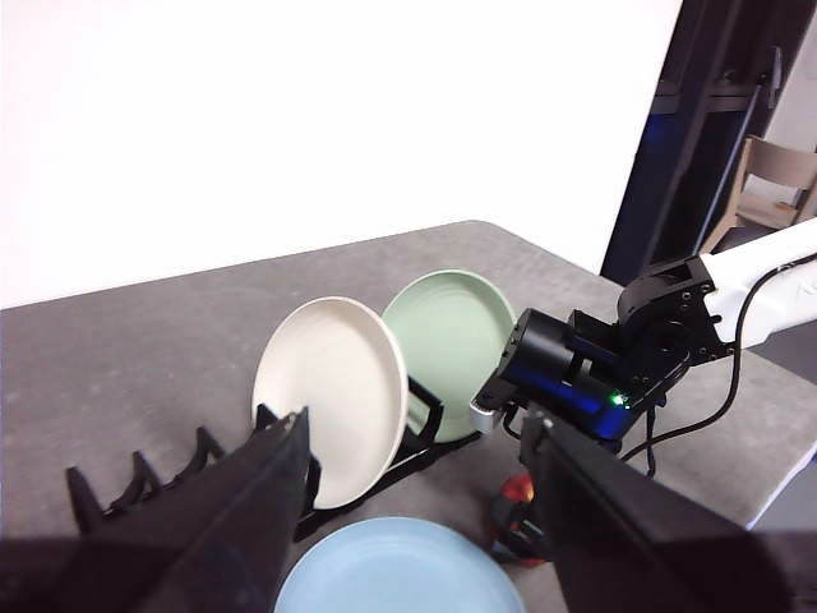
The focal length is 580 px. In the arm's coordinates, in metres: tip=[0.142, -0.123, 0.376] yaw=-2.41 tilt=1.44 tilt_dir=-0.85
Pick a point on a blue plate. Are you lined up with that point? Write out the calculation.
Blue plate: at (397, 567)
Where the gripper would land, going straight down: below the image
Error right in the image ≈ 0.032 m
Error up in the image ≈ 0.250 m
Image right, in the arm's axes = (cos(yaw), sin(yaw)) = (cos(-2.41), sin(-2.41)) = (-0.744, -0.668)
Image up, in the arm's axes = (-sin(yaw), cos(yaw)) = (0.668, -0.744)
Move = error right × image right + error up × image up = 0.032 × (-0.744, -0.668) + 0.250 × (0.668, -0.744) = (0.143, -0.207) m
Target = tip + move = (0.142, -0.123) + (0.143, -0.207) = (0.285, -0.330) m
Distance to move = √(0.143² + (-0.207)²) = 0.252 m
Lined up (within 0.02 m)? 0.252 ≥ 0.02, so no
